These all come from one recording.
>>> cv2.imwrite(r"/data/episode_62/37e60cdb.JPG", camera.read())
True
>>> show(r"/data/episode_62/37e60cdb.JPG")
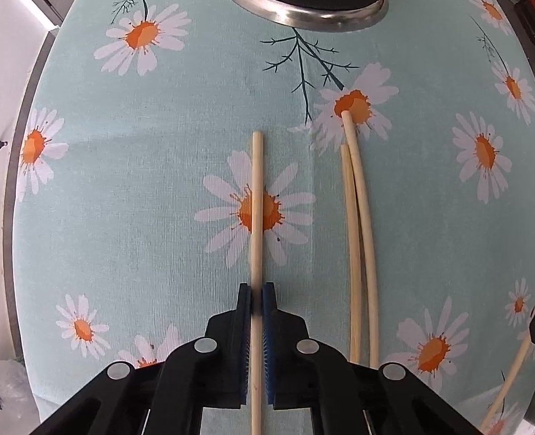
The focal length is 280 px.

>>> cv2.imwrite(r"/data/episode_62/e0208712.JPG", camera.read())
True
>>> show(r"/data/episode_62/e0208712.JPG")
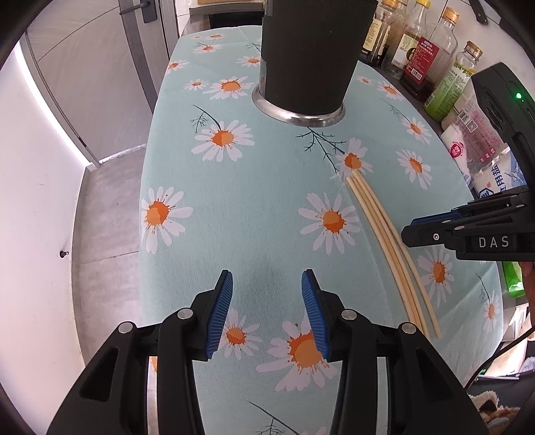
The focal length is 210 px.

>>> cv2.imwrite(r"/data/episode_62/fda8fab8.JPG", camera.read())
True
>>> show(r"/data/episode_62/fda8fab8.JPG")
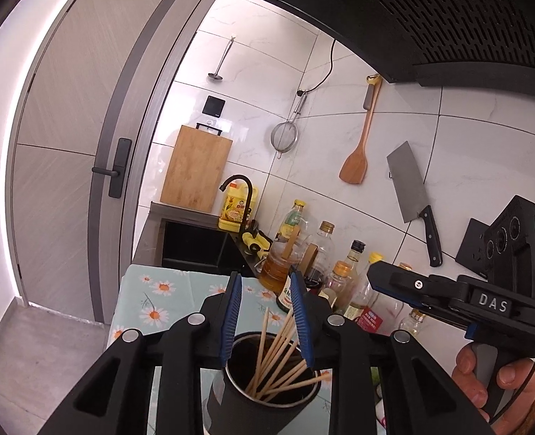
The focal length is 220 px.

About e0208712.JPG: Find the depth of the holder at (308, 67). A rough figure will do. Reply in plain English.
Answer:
I'd estimate 149 millimetres.
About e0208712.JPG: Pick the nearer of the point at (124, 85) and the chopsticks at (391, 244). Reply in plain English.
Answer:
The chopsticks at (391, 244).
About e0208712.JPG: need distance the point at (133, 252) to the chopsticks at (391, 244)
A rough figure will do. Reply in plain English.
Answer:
approx 1215 millimetres
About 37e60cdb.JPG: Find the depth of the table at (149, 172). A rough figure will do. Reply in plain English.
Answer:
It's roughly 128 millimetres from the lens.
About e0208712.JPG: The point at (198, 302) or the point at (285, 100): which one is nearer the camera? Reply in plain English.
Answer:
The point at (198, 302) is closer to the camera.
